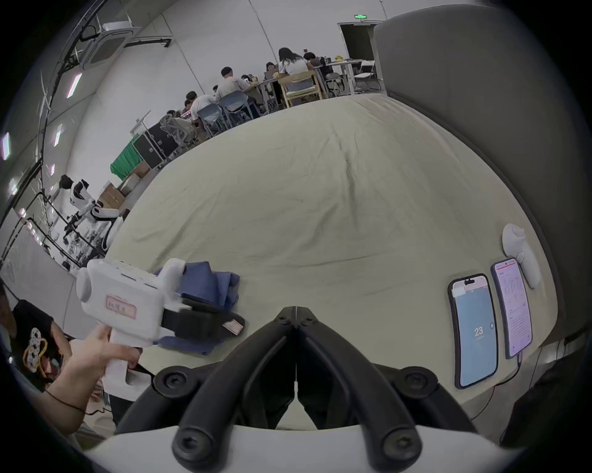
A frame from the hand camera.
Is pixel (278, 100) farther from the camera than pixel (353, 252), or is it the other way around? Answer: pixel (278, 100)
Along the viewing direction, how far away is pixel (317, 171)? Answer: 432 millimeters
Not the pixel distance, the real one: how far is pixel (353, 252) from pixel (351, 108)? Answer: 813 millimeters
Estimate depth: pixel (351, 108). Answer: 698 millimeters
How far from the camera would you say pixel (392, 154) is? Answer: 393 millimeters
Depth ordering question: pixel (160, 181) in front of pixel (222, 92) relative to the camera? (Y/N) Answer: Y
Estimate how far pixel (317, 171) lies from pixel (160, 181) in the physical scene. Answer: 1293 millimeters
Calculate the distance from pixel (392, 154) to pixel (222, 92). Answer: 3121 millimeters
